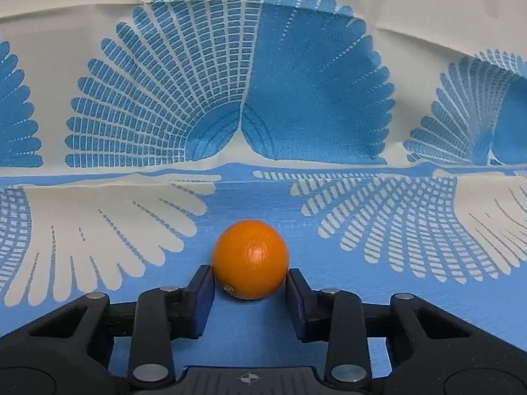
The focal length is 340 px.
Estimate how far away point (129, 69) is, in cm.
22.2
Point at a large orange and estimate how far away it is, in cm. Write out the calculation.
Position in the image: (250, 258)
Endpoints: (223, 233), (277, 287)
Size in pixels = sqrt((277 - 223)^2 + (287 - 233)^2) = 76 px
Real size: about 3.5 cm
Depth = focal length * real size / size in pixels = 340 * 3.5 / 76 = 15.7 cm
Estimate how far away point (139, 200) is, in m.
0.196
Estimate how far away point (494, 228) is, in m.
0.209
